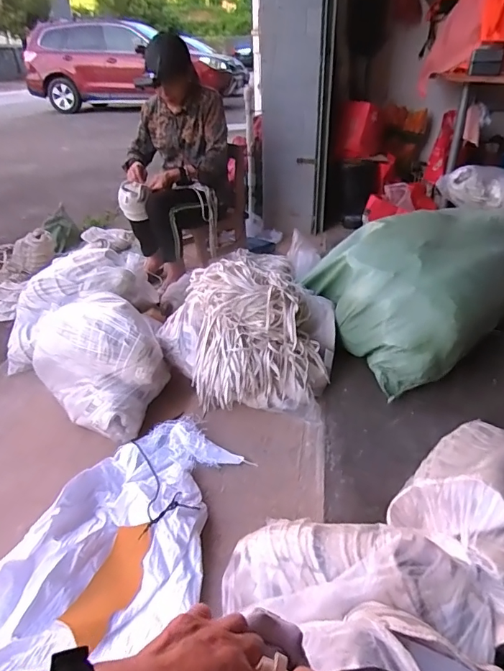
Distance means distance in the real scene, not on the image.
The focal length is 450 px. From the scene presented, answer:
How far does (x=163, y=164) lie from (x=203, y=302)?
3.434 feet

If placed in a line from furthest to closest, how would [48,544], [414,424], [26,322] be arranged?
[26,322], [414,424], [48,544]

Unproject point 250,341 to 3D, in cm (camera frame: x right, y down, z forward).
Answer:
(-0.4, 1.8, 132.2)

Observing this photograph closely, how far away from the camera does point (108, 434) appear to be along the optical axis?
128.5 cm

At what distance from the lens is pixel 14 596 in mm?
899

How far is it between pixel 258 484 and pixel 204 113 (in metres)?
1.59

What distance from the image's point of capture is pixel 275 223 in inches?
105.10

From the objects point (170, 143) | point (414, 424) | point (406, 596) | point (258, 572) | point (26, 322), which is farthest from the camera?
point (170, 143)

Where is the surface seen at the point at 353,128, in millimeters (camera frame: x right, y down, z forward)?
(586, -1200, 2584)

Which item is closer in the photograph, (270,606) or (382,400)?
(270,606)

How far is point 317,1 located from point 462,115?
1.01 m

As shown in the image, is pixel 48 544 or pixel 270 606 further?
pixel 48 544

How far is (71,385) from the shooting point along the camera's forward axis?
1.35 metres

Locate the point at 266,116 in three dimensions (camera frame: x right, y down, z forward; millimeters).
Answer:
(77, -1180, 2407)

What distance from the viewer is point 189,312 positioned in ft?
4.73

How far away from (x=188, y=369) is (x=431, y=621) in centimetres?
88.8

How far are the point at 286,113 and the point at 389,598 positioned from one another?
2.29 m

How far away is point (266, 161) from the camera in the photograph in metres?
2.53

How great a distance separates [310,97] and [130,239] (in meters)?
1.29

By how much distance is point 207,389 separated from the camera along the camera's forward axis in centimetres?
130.9

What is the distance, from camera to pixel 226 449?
119.0 centimetres

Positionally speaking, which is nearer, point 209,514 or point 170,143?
point 209,514

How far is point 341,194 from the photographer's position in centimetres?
267.4
